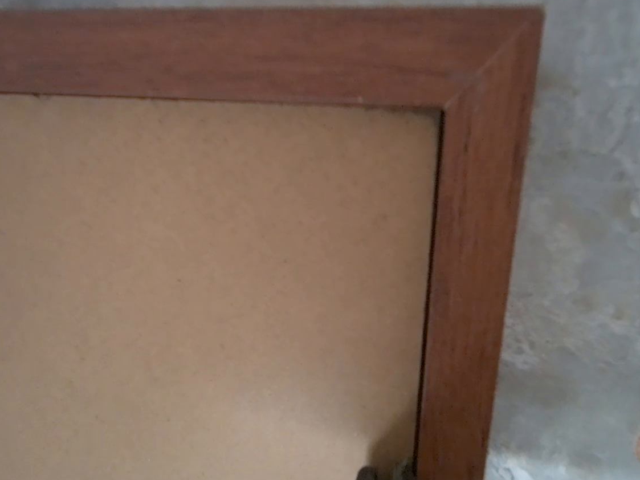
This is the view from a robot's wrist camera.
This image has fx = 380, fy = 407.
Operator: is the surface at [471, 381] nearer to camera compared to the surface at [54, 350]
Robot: Yes
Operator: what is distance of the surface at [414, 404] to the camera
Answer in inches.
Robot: 3.5 inches or so.
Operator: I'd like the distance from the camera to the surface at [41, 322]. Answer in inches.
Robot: Approximately 5.0 inches.
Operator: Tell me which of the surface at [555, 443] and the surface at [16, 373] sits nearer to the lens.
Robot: The surface at [555, 443] is closer to the camera.
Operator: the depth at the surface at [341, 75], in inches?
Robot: I'd estimate 3.0 inches.
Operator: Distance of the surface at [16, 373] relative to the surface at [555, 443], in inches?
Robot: About 6.3 inches.
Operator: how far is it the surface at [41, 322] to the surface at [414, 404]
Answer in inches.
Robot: approx 4.4 inches
